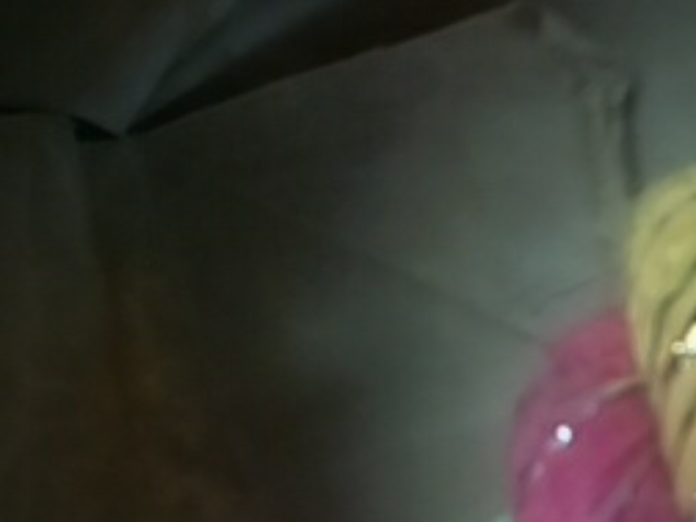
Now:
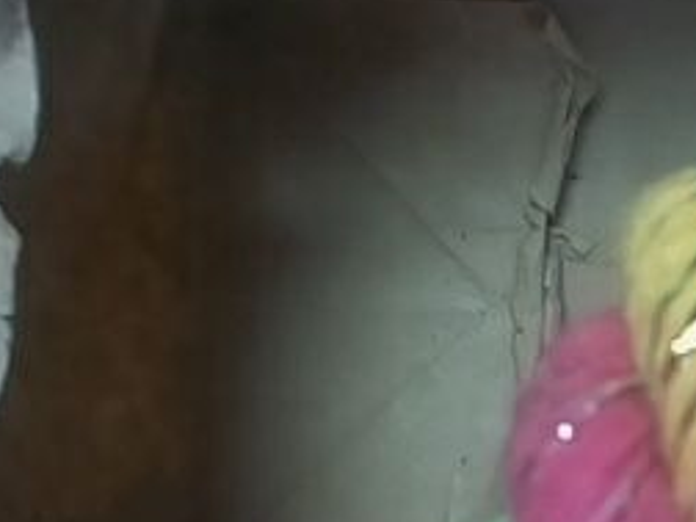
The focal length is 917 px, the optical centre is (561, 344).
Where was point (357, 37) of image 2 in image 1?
[325, 125]
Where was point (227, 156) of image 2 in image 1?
[233, 323]
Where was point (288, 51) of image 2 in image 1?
[253, 174]
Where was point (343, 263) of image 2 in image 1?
[410, 398]
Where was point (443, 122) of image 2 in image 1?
[461, 186]
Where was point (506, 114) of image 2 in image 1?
[532, 147]
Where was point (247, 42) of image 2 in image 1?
[204, 183]
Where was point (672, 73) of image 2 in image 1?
out of view
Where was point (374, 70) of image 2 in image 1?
[358, 156]
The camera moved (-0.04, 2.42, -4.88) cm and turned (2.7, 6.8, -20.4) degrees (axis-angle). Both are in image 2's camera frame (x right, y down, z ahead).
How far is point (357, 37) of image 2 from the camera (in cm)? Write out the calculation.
In image 1: (325, 125)
Lens distortion: small
Corrected for the turn = (325, 125) rotated by (-2.7, -6.8, 20.4) degrees = (298, 74)
Parallax in x = 298 - 357 = -59 px
Pixels from centre = 298 - 561 = -263 px
Depth = (focal length * move right - pixels from centre * move ahead) / parallax = (917 * (-0.04) - (-263) * (-4.88)) / (-59) = (-36.68 - 1283.44) / (-59) = -1320.12 / (-59) = 22.4 cm
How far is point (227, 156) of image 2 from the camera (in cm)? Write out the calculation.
In image 1: (233, 323)
Lens distortion: small
Corrected for the turn = (233, 323) rotated by (-2.7, -6.8, 20.4) degrees = (130, 227)
Parallax in x = 130 - 227 = -97 px
Pixels from centre = 130 - 561 = -431 px
Depth = (focal length * move right - pixels from centre * move ahead) / parallax = (917 * (-0.04) - (-431) * (-4.88)) / (-97) = (-36.68 - 2103.28) / (-97) = -2139.96 / (-97) = 22.1 cm
